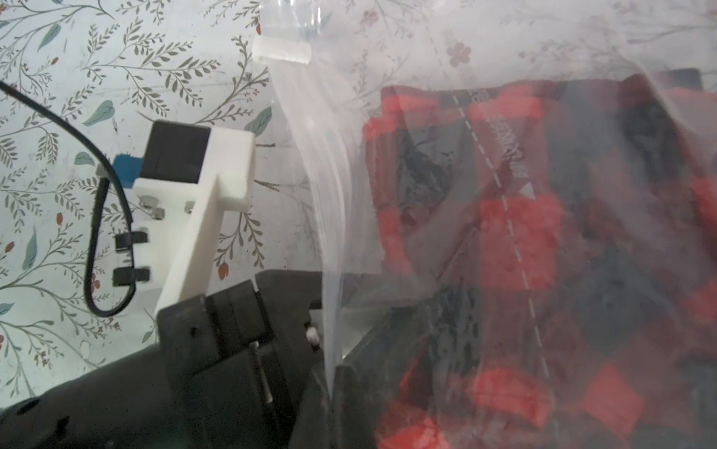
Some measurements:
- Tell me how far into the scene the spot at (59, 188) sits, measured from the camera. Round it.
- Approximately 24 centimeters.
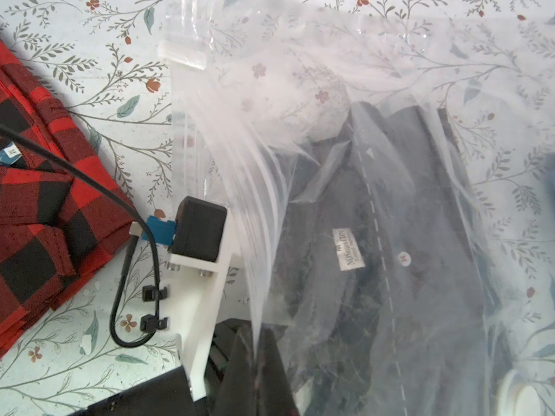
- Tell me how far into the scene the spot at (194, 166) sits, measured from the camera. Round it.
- Approximately 25 centimeters.
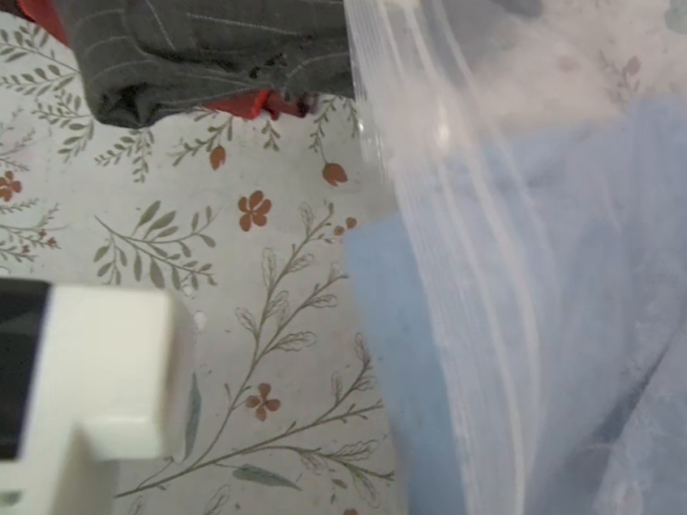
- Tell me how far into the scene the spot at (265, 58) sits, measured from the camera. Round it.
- Approximately 22 centimeters.
